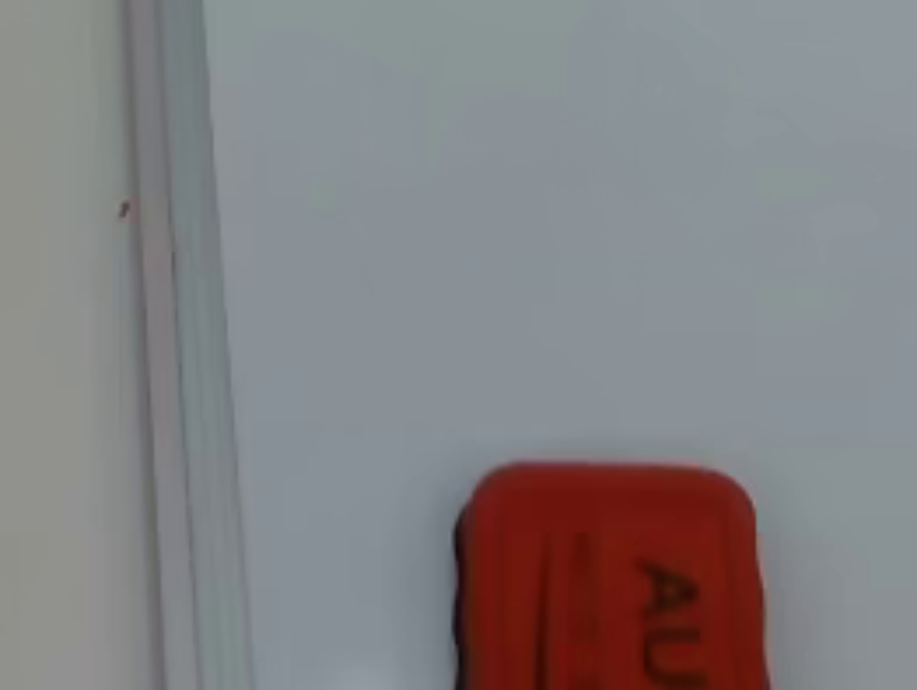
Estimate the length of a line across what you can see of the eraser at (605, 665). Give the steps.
Physical size: about 4.9 cm
Endpoints: (460, 665), (764, 665)
Size in pixels = 764 - 460 = 304 px
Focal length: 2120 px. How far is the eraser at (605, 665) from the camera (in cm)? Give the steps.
Depth = focal length * physical size / size in pixels = 2120 * 4.9 / 304 = 34.2 cm
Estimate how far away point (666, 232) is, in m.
0.41
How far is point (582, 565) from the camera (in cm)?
34.8
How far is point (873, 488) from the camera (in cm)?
38.1
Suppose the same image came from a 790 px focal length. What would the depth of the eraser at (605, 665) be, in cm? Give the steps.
Depth = focal length * physical size / size in pixels = 790 * 4.9 / 304 = 12.7 cm
